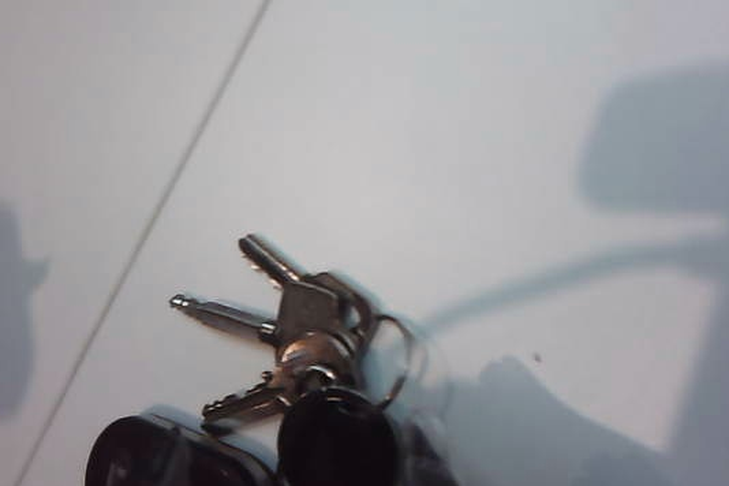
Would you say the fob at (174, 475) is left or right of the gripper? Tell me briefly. Left, as far as I can tell.
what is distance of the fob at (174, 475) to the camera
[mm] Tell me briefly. Somewhere near 87 millimetres.
